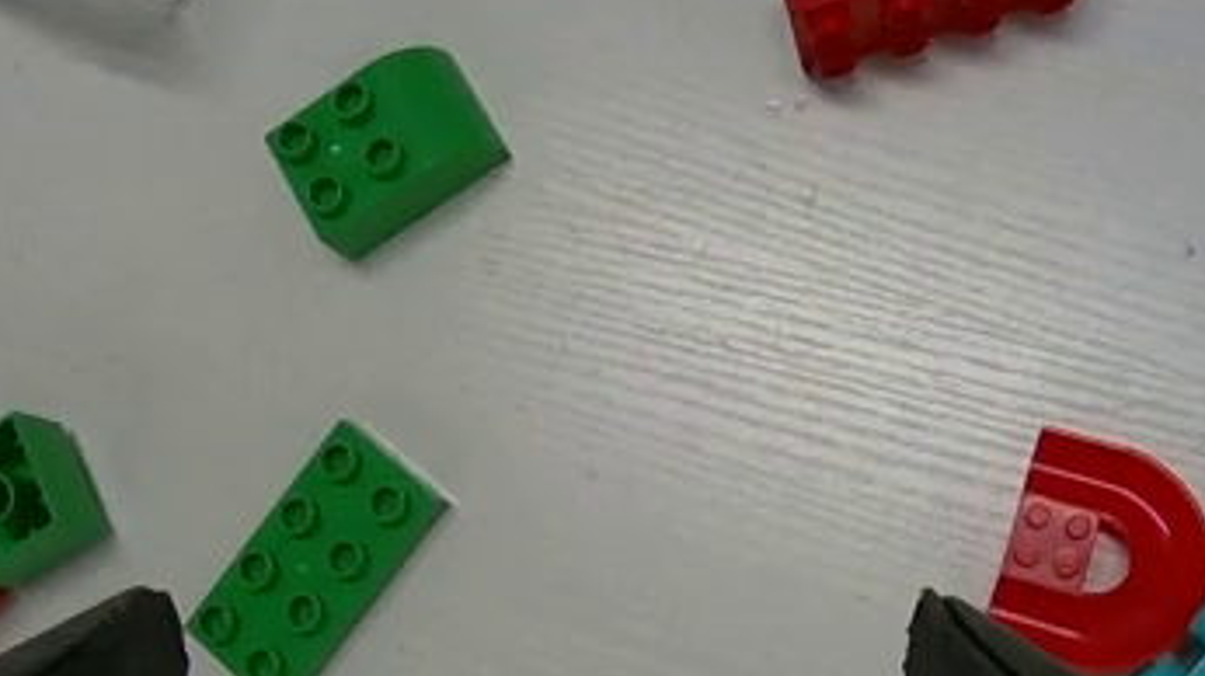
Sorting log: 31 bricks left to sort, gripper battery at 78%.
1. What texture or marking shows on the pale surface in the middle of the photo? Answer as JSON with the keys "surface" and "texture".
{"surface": "pale tabletop", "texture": "fine wavy grain lines"}
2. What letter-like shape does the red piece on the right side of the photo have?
A rounded D or U shape
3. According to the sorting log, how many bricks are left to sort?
There are 31 bricks left to sort.
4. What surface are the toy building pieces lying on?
The toy building pieces are lying on a pale, whitish tabletop.
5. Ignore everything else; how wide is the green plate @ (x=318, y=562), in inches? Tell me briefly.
The green plate @ (x=318, y=562): about 1.3 inches.
